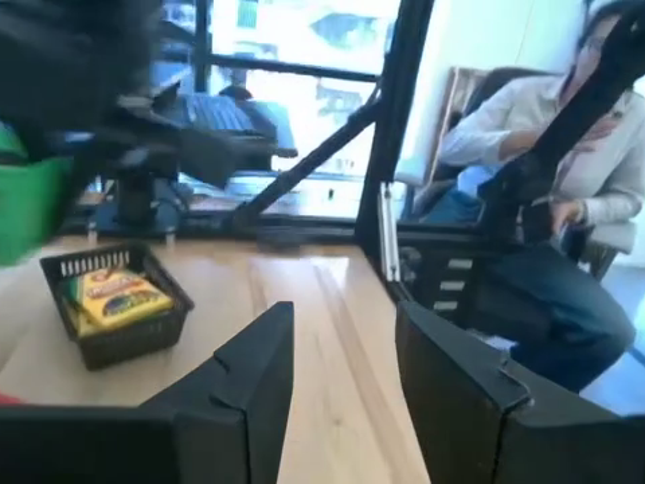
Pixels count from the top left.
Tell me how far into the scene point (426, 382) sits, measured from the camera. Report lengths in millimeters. 86 mm from the camera.
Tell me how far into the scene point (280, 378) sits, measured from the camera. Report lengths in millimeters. 79 mm from the camera.
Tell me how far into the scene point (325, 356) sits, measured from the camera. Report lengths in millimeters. 466 mm from the camera.
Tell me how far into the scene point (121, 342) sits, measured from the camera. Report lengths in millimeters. 390 mm from the camera.
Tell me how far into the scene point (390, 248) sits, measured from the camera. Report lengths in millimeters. 654 mm from the camera.
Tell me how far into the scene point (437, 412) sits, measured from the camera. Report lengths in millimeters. 81 mm from the camera.
